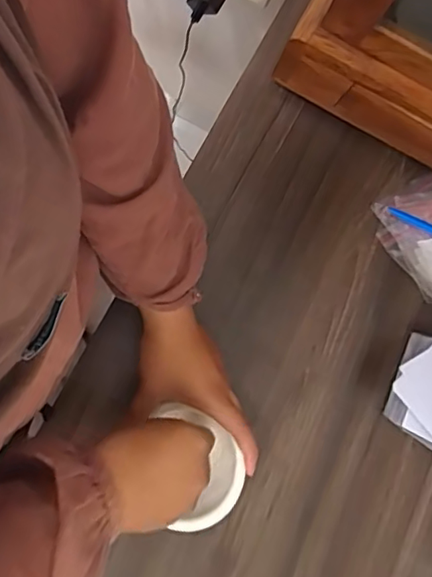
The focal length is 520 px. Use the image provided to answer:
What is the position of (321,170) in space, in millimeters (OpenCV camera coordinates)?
(112, -131, 556)

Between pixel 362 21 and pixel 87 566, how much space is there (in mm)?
430

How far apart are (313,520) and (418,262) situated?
26.1 cm

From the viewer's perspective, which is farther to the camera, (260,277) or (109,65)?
(260,277)

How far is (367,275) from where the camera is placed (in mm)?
560

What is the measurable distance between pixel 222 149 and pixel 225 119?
3.8 centimetres

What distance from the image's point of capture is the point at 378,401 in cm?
55.9

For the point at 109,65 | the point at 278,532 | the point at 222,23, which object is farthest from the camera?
the point at 222,23

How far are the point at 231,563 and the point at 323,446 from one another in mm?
130

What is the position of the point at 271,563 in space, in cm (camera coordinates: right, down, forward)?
(4.5, 23.2, 54.5)

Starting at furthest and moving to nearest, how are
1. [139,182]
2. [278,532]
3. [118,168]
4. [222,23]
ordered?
[222,23] → [278,532] → [139,182] → [118,168]

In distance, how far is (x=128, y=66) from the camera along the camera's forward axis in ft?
0.899

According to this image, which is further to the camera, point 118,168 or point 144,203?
point 144,203

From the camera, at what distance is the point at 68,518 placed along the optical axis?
33.9 centimetres

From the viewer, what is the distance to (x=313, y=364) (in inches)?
21.97

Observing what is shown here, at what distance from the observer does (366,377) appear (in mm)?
558

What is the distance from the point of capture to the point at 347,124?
0.553m

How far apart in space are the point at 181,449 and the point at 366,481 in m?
0.232

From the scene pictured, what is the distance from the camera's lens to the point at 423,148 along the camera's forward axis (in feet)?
1.668

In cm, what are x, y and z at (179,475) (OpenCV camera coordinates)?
(-2.9, 12.3, 40.7)

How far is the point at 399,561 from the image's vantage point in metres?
0.563

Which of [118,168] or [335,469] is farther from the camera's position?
[335,469]

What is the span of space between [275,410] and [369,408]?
0.291 ft
